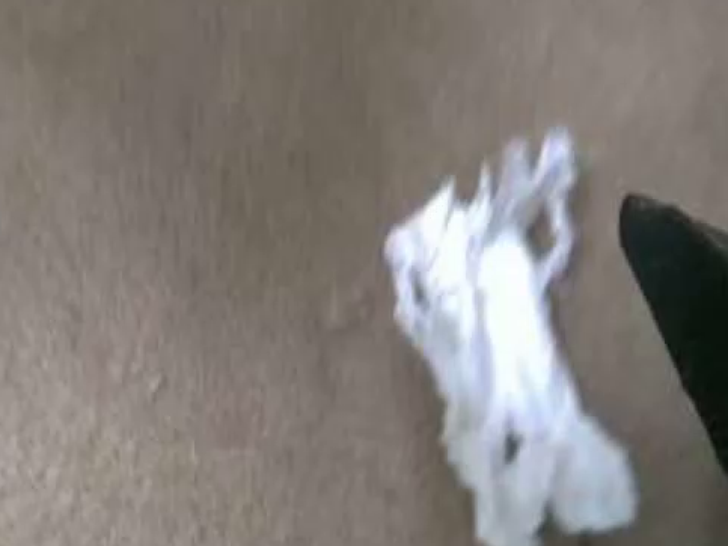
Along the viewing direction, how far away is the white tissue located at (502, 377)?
0.264 metres
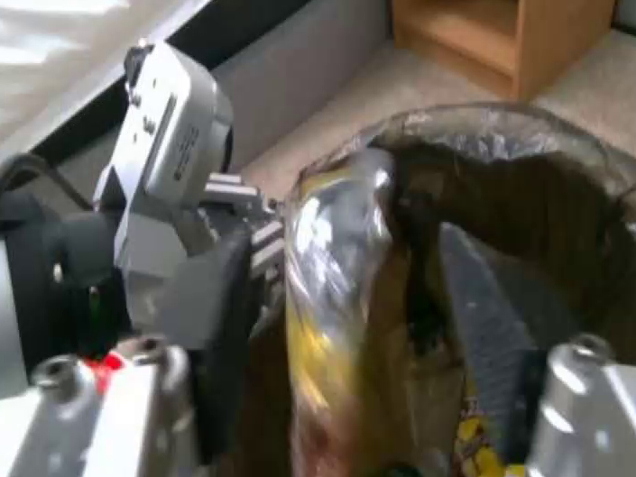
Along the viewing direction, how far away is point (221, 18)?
0.875 metres
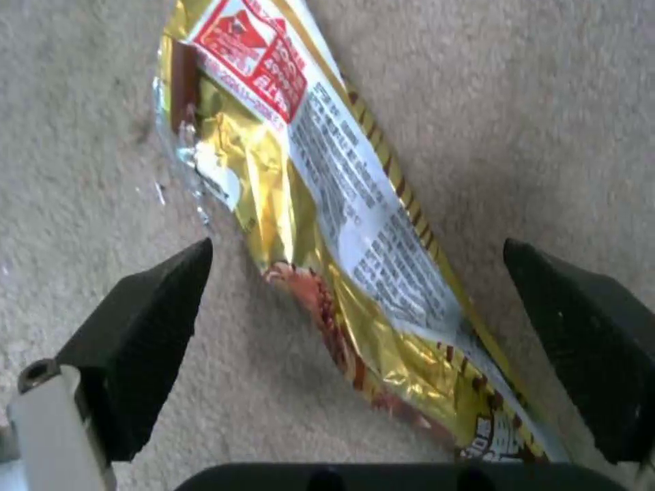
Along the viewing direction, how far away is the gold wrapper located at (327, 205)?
0.115 metres
